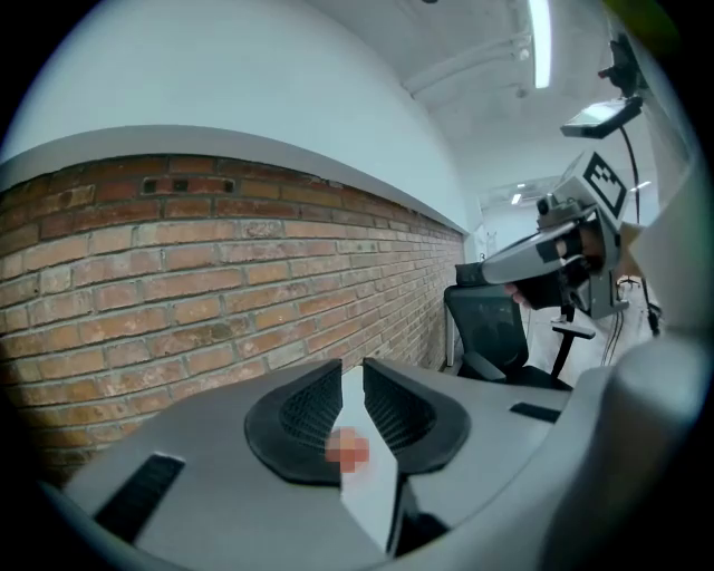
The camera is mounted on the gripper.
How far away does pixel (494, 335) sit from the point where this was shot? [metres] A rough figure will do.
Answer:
Around 0.79 metres.
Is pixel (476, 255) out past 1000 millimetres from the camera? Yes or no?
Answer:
yes
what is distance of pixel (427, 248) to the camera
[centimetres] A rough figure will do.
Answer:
The camera is 119 centimetres from pixel (427, 248).
